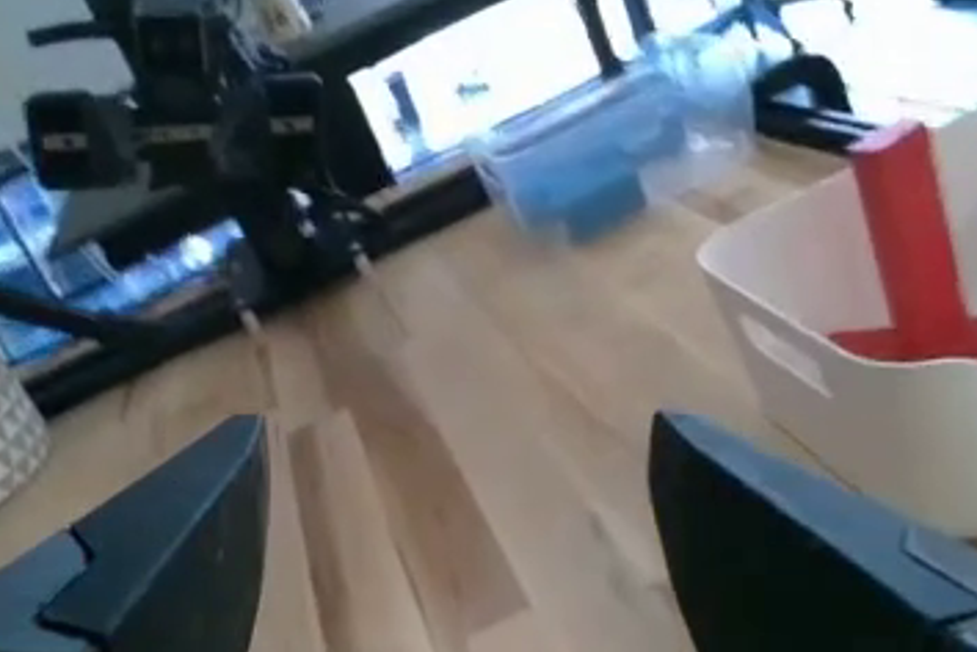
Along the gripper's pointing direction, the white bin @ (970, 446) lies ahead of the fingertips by 6.0 in.
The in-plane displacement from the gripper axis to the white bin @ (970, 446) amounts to 6.9 in right and 3.5 in down.
